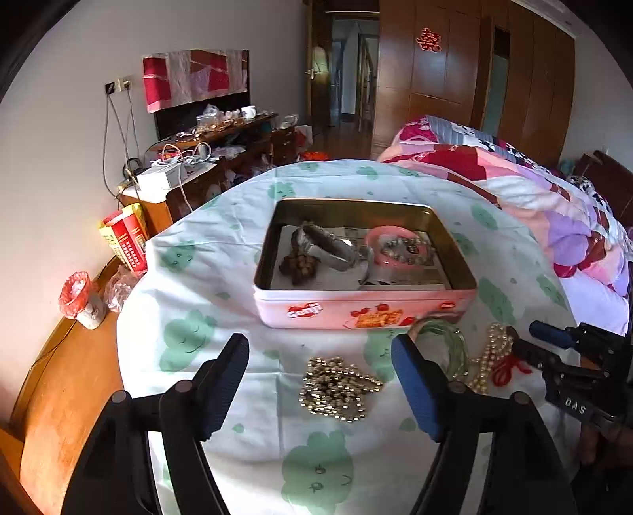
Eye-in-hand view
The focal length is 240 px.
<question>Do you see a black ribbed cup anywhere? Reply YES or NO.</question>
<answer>NO</answer>
<question>Locate the pink biscuit tin and estimate the distance from the camera (centimetres).</question>
<answer>(356, 313), 19.1 centimeters</answer>
<question>Work out how far the spot at pixel (342, 224) is from the camera's viewpoint.</question>
<answer>around 30.8 centimeters</answer>
<question>Checking: how far is the cluttered dresser from my camera right now?</question>
<answer>around 108.0 centimeters</answer>
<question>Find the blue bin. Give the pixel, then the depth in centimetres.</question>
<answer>not in the image</answer>
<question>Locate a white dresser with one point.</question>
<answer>not found</answer>
